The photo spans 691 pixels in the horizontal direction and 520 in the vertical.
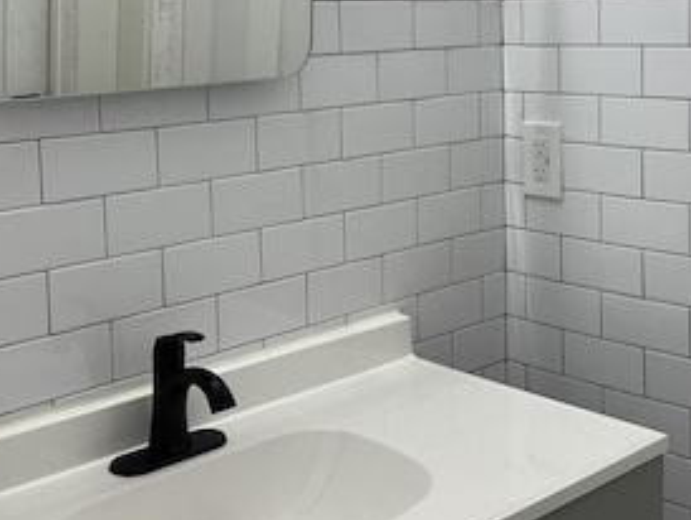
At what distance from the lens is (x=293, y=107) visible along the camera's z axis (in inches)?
65.4

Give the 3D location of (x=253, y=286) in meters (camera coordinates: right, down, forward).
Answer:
(-0.13, 0.04, 1.65)

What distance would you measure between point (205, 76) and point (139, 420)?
46 centimetres

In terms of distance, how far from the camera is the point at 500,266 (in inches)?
79.8

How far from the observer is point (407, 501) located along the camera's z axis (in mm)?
1441

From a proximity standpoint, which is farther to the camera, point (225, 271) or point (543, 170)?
point (543, 170)

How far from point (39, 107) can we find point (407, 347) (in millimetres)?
718

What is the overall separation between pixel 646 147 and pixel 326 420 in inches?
26.0

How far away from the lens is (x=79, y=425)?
1.46 metres

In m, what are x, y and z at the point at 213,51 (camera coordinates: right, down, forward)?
(-0.18, -0.28, 1.53)

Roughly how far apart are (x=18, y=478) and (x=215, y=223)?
0.41m

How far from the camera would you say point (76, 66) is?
1.39 metres

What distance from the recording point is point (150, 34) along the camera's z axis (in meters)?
1.45

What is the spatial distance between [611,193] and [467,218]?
0.25 metres

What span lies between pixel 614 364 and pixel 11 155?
1.04m

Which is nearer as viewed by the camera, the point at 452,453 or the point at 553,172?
the point at 452,453

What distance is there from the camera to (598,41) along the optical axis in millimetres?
1805

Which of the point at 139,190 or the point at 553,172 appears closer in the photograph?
the point at 139,190

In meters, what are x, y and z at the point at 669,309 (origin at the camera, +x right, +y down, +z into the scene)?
(0.51, 0.08, 1.81)

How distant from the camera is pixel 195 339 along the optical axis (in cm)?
144

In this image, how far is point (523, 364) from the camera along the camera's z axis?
6.74 ft
